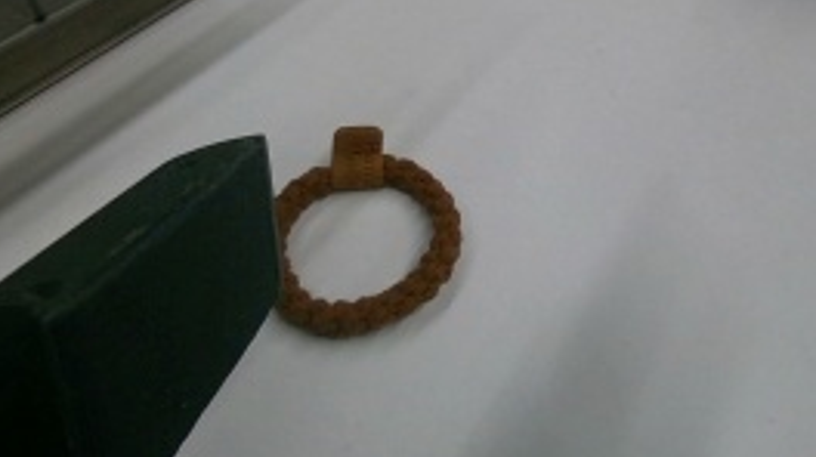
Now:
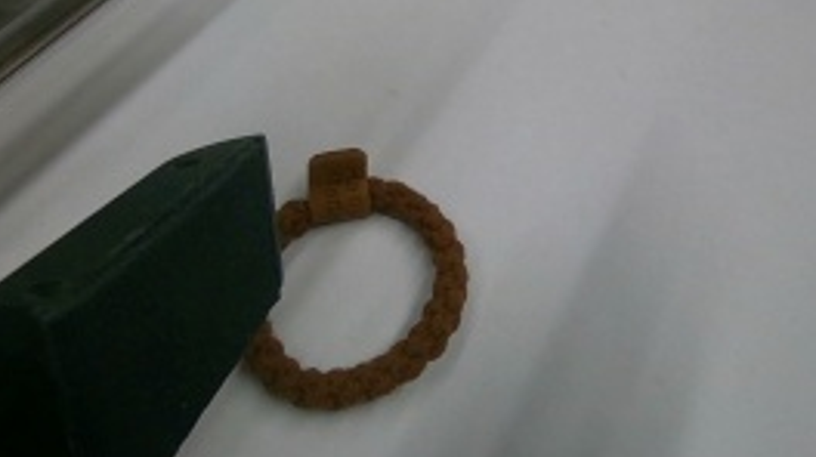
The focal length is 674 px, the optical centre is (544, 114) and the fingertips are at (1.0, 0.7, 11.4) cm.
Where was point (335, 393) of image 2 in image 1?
[339, 318]
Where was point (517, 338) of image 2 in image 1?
[503, 295]
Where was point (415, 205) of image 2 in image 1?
[421, 178]
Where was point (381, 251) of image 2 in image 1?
[390, 216]
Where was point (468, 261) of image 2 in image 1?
[463, 227]
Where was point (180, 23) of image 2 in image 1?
[236, 29]
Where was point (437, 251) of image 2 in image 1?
[437, 215]
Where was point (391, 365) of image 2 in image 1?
[388, 300]
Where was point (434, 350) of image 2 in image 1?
[427, 292]
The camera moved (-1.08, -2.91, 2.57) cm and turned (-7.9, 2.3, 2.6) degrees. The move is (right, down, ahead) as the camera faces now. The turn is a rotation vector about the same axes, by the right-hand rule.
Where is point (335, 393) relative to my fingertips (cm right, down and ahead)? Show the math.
In image 1: (339, 318)
Lens distortion: small
Without the rotation = (339, 318) rotated by (7.9, -2.3, -2.6) degrees = (323, 231)
Disparity in y = 231 − 393 = -162 px
Pixels from centre = 231 − 114 = 117 px
Depth = (focal length × move down − pixels from centre × move ahead) ÷ disparity = (674 × (-2.91) − 117 × 2.57) ÷ (-162) = (-1961.34 − 300.69) ÷ (-162) = -2262.03 ÷ (-162) = 14.0 cm
Right of the camera = (x − centre x) × depth ÷ focal length = (335 − 544) × 14.0 ÷ 674 = -4.3 cm
Down from the camera = (y − centre y) × depth ÷ focal length = (393 − 114) × 14.0 ÷ 674 = 5.8 cm
From the fingertips = (right, down, depth) − fingertips = (-4.3, 5.8, 14.0) − (1.0, 0.7, 11.4) = (-5.3, 5.1, 2.6) cm
Would the fingertips close on that exact spot? no
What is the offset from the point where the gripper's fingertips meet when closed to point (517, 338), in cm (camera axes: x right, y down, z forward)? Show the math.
In image 1: (503, 295)
Lens distortion: small
Without the rotation = (503, 295) rotated by (7.9, -2.3, -2.6) degrees = (483, 201)
Disparity in y = 201 − 338 = -137 px
Pixels from centre = 201 − 114 = 87 px
Depth = (focal length × move down − pixels from centre × move ahead) ÷ disparity = (674 × (-2.91) − 87 × 2.57) ÷ (-137) = (-1961.34 − 223.59) ÷ (-137) = -2184.93 ÷ (-137) = 15.9 cm
Right of the camera = (x − centre x) × depth ÷ focal length = (517 − 544) × 15.9 ÷ 674 = -0.6 cm
Down from the camera = (y − centre y) × depth ÷ focal length = (338 − 114) × 15.9 ÷ 674 = 5.3 cm
From the fingertips = (right, down, depth) − fingertips = (-0.6, 5.3, 15.9) − (1.0, 0.7, 11.4) = (-1.6, 4.6, 4.5) cm
Would the fingertips close on that exact spot? no
